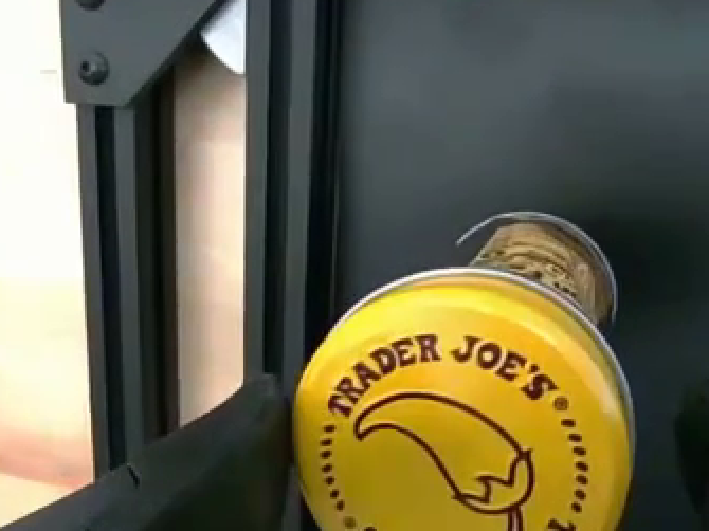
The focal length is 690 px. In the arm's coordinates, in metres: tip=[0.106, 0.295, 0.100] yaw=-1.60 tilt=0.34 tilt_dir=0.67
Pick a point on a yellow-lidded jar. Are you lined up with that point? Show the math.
Yellow-lidded jar: pixel (466, 441)
Spot straight below the gripper: (482, 411)
Gap right in the picture ≈ 0.001 m
Gap up in the picture ≈ 0.002 m
Picture right, in the arm's axes = (cos(yaw), sin(yaw)) = (cos(-1.60), sin(-1.60)) = (-0.029, -1.000)
Picture up, in the arm's axes = (-sin(yaw), cos(yaw)) = (1.000, -0.029)
Move = gap right × picture right + gap up × picture up = 0.001 × (-0.029, -1.000) + 0.002 × (1.000, -0.029) = (0.002, -0.001) m
Target = tip + move = (0.106, 0.295) + (0.002, -0.001) = (0.108, 0.294) m
Distance to move = √(0.002² + (-0.001)²) = 0.002 m
Lined up (within 0.02 m)? 0.002 < 0.02, so yes
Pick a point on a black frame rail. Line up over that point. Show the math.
Black frame rail: pixel (291, 159)
Spot straight below the gripper: (482, 411)
Gap right in the picture ≈ -0.061 m
Gap up in the picture ≈ 0.049 m
Picture right, in the arm's axes = (cos(yaw), sin(yaw)) = (cos(-1.60), sin(-1.60)) = (-0.029, -1.000)
Picture up, in the arm's axes = (-sin(yaw), cos(yaw)) = (1.000, -0.029)
Move = gap right × picture right + gap up × picture up = -0.061 × (-0.029, -1.000) + 0.049 × (1.000, -0.029) = (0.051, 0.060) m
Target = tip + move = (0.106, 0.295) + (0.051, 0.060) = (0.157, 0.355) m
Distance to move = √(0.051² + 0.060²) = 0.079 m
Lined up to begin with (within 0.02 m)? 0.079 ≥ 0.02, so no
